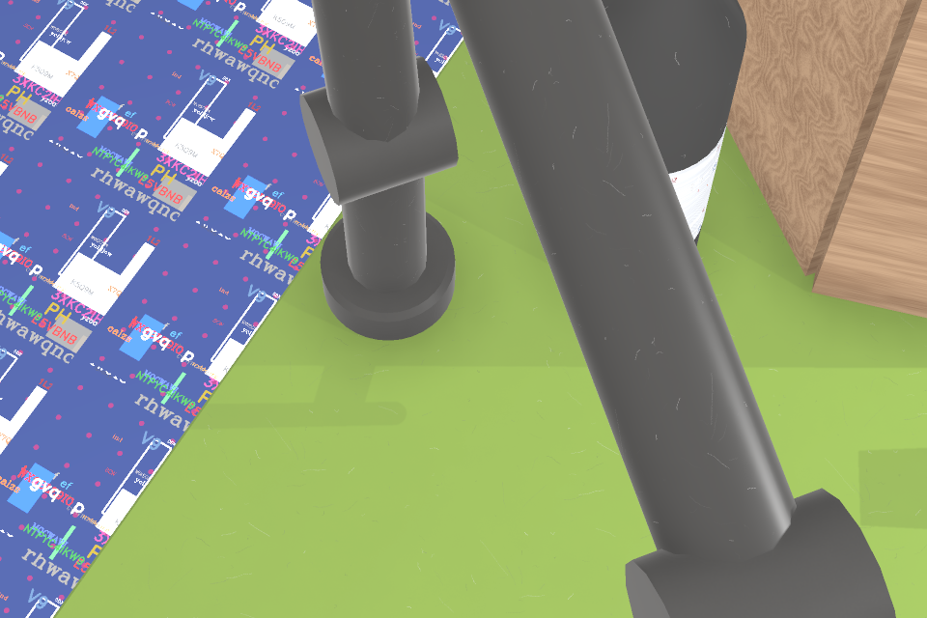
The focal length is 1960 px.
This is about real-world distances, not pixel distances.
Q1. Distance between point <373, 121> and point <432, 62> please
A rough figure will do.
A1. 101 centimeters

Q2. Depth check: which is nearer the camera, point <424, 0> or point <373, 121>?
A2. point <373, 121>

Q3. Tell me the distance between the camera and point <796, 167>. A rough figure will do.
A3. 117 centimeters

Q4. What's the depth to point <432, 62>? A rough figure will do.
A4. 201 centimeters

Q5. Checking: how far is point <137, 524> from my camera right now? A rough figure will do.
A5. 115 centimeters

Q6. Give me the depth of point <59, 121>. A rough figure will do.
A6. 198 centimeters

